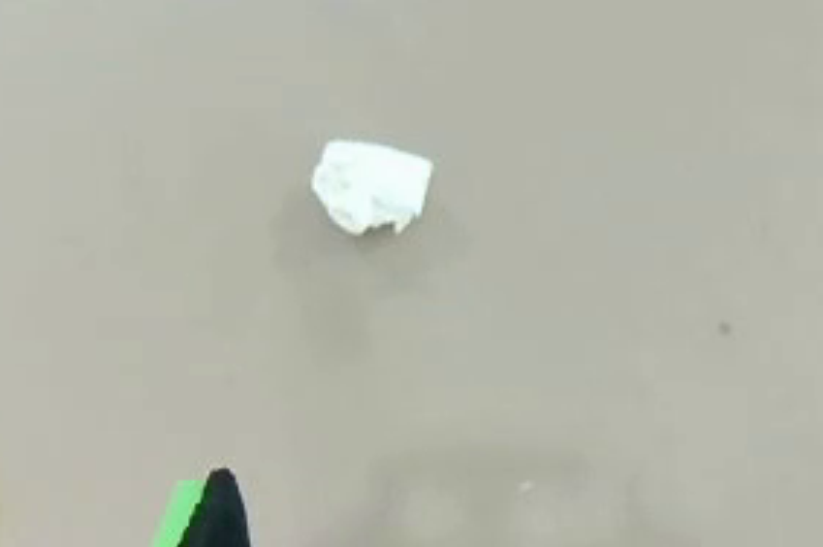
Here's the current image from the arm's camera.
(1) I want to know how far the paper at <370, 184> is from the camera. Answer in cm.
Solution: 46.4
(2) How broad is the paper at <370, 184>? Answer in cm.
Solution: 5.1
